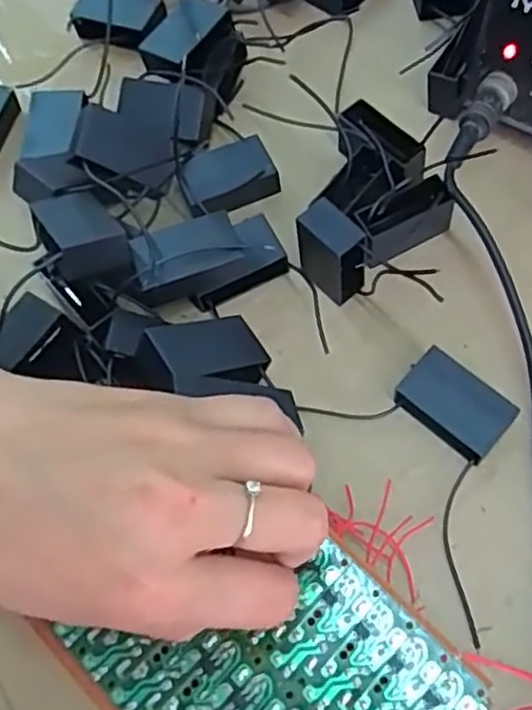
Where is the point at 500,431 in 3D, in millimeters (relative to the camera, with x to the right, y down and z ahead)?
(103, 34, 307)

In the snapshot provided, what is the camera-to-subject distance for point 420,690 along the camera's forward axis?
0.249m

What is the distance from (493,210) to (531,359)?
0.084 metres

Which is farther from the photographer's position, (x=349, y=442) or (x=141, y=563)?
(x=349, y=442)

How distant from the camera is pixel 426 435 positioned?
31.8 cm

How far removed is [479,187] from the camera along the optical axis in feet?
1.177

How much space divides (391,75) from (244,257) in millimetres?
162

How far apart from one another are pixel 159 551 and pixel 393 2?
374 mm

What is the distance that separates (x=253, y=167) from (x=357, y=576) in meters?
0.219

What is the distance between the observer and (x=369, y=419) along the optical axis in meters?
0.324

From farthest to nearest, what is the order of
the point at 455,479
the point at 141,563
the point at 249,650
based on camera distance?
the point at 455,479 > the point at 249,650 > the point at 141,563

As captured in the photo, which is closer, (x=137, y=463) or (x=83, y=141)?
(x=137, y=463)

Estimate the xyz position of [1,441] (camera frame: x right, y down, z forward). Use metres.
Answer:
(-0.073, 0.024, 0.213)

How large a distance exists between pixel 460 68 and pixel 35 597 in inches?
12.23

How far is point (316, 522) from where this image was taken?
0.220 meters

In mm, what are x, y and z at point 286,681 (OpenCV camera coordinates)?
(8, 113, 256)

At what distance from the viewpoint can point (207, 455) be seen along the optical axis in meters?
0.221

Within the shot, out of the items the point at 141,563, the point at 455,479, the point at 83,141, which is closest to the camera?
the point at 141,563

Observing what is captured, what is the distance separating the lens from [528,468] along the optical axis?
0.307 m

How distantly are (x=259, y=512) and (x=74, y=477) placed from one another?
0.172ft

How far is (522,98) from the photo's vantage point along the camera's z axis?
1.157 ft

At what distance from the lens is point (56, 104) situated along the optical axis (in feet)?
1.317
